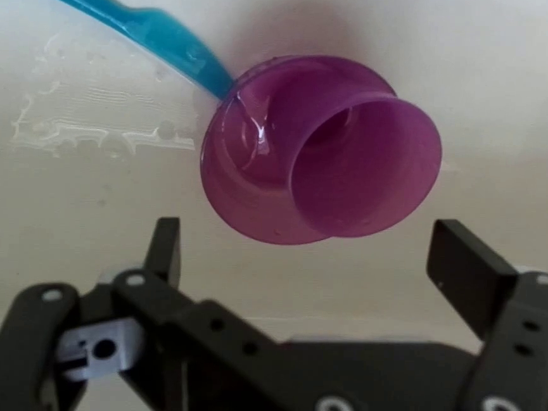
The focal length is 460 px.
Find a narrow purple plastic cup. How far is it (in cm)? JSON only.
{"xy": [363, 164], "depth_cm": 28.8}
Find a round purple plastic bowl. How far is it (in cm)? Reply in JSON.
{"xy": [243, 177], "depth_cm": 31.5}
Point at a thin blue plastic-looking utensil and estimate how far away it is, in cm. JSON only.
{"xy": [149, 29], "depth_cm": 26.6}
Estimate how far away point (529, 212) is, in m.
0.35
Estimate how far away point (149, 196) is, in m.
0.32
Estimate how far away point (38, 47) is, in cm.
26.9
